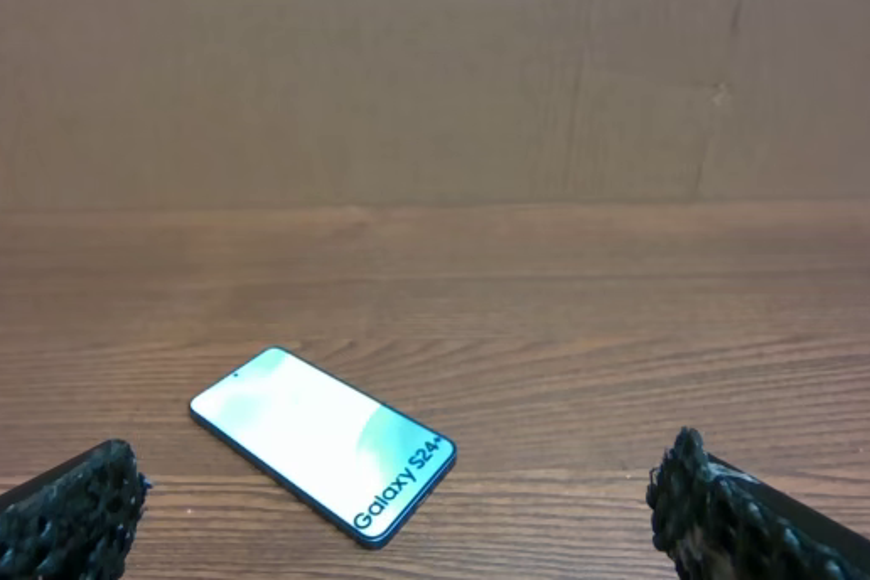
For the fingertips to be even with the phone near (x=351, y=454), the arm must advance 16 cm.
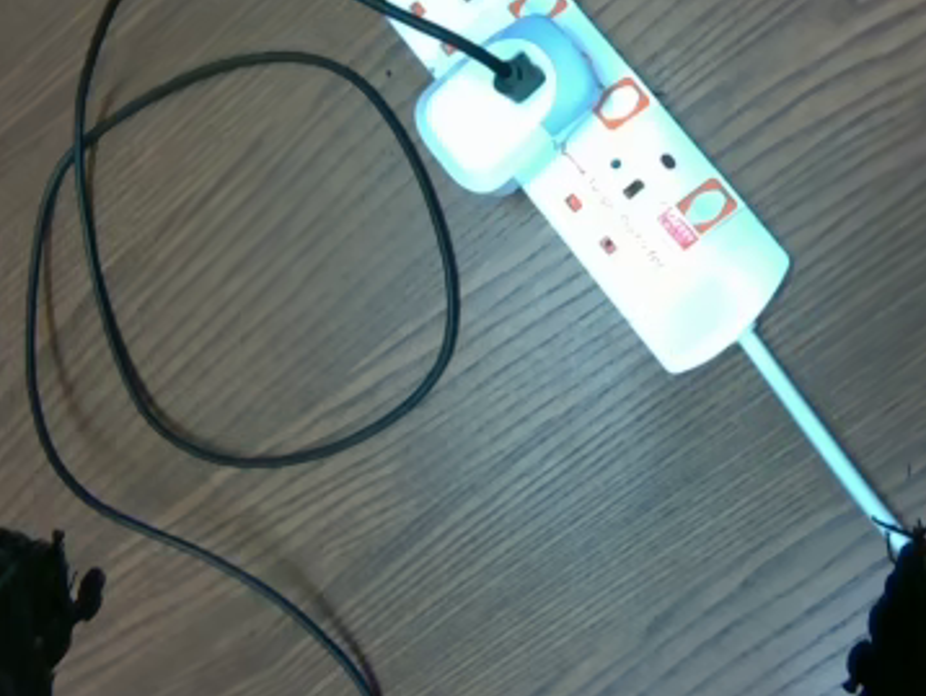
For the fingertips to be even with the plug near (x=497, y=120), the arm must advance 24 cm.
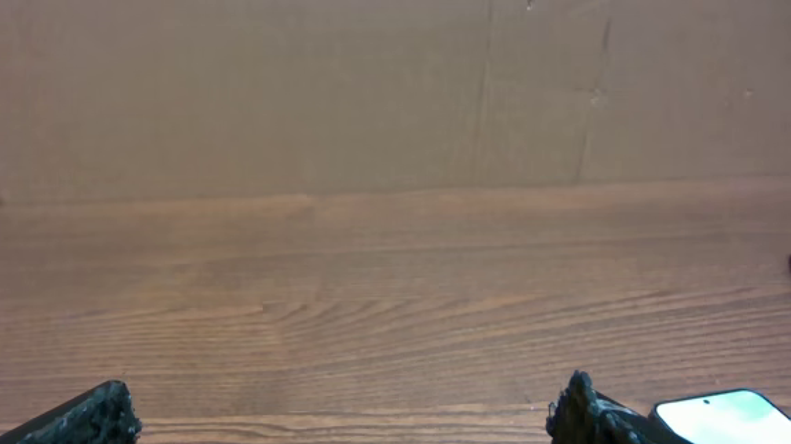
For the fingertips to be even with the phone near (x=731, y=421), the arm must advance 13 cm.
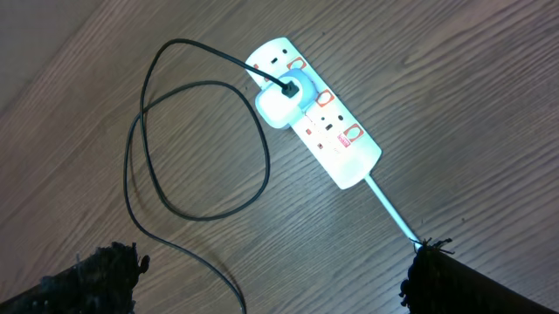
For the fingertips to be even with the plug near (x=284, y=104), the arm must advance 24 cm.
